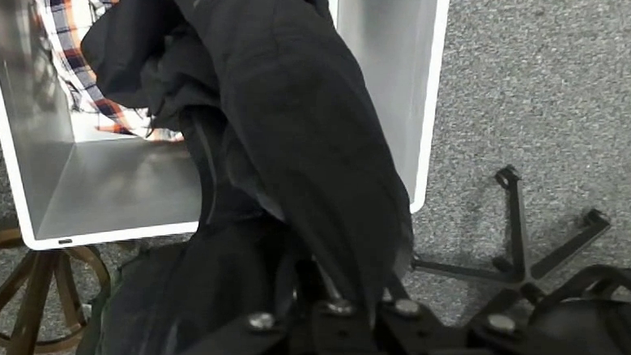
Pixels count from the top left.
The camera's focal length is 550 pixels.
(1) Find the distance between the plaid shirt at 71,30 and the camera. Answer in a sentence.
Solution: The distance between the lens and the plaid shirt at 71,30 is 3.0 ft.
(2) Hey, which is nearer the camera, the spot at 23,114 or the spot at 496,48? Answer in a sentence.
Solution: In this photo, of the spot at 23,114 and the spot at 496,48, the one closer to the camera is the spot at 23,114.
(3) How far does the camera sit from the spot at 14,6? Answer in a sentence.
Solution: Along the camera's viewing axis, the spot at 14,6 is 2.7 ft out.
(4) how far is it the spot at 14,6 to the plaid shirt at 71,30
Answer in a sentence.
Solution: As the crow flies, the spot at 14,6 to the plaid shirt at 71,30 is 0.3 ft.
